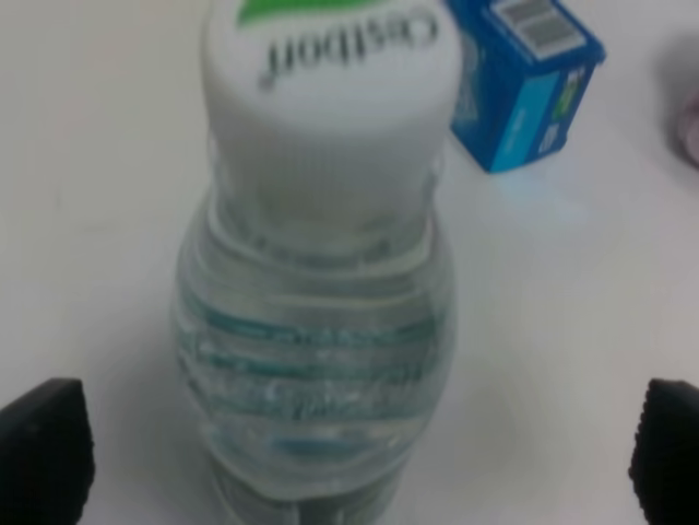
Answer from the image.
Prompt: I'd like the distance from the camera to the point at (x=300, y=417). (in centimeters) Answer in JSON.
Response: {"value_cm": 12}

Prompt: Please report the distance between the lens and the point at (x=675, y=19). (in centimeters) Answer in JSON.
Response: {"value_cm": 37}

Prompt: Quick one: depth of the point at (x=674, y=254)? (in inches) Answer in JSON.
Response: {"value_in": 11}

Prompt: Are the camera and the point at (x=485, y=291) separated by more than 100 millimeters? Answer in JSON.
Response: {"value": true}

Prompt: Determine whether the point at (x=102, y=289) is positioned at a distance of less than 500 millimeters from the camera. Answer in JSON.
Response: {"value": true}

